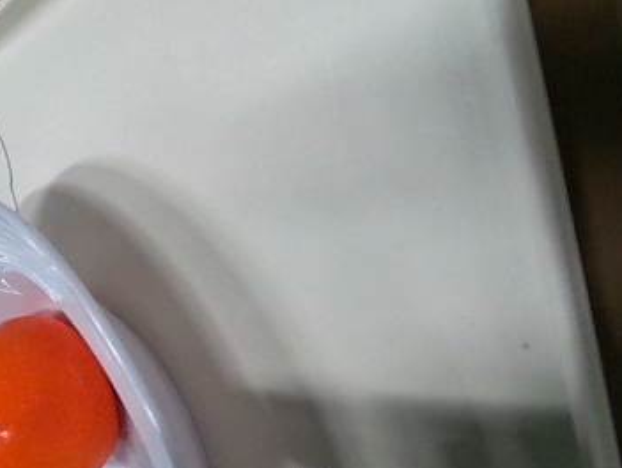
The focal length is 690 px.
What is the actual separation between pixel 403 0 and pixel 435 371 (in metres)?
0.075

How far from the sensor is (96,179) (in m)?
0.237

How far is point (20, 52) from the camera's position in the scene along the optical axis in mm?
253

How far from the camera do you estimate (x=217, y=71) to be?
0.171m

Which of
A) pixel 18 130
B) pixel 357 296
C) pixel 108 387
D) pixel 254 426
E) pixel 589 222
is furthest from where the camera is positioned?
pixel 18 130

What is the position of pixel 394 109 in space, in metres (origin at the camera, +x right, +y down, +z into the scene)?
(0.016, -0.024, 0.135)

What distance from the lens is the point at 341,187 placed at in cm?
15.2

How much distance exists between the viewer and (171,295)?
0.222m

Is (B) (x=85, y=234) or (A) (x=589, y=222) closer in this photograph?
(A) (x=589, y=222)

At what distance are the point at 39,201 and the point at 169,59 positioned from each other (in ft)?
0.419

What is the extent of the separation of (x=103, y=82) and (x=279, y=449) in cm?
12.6

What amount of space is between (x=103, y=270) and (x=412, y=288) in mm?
149

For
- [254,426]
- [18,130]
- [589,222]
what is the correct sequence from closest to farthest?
[589,222] → [254,426] → [18,130]

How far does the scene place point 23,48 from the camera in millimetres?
249

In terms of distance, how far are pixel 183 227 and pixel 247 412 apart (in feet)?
0.197

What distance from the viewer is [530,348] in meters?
0.128

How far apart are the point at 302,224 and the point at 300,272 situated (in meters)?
0.013

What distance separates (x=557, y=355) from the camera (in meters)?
0.124

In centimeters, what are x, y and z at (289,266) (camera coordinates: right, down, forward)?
(-0.6, 0.8, 17.3)

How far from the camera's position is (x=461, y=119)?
12.4 centimetres

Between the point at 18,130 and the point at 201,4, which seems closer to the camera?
the point at 201,4

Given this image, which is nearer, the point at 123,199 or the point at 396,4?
the point at 396,4

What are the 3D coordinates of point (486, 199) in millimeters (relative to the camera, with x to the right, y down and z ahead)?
(31, -6, 125)
